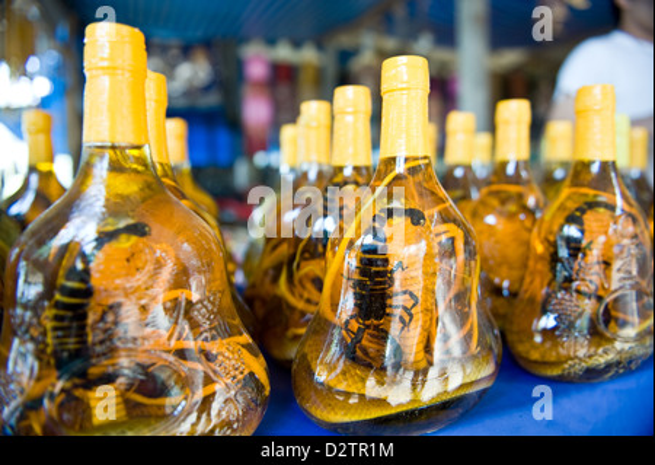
The range from the camera to the glass bottle with scorpion inside at <398, 293> is 36.0 cm.
The scene depth at the scorpion in liquid at <380, 298> is 36.1 cm.
Comparing the bottle cap seal at <405, 73> with pixel <619, 257>, the object at greater depth is pixel <619, 257>.
distance from the scorpion in liquid at <380, 298> to pixel <398, 178> is roughly 7.1 cm
The yellow bottle cap at <115, 85> appears at a camera distance of 31.5 cm.
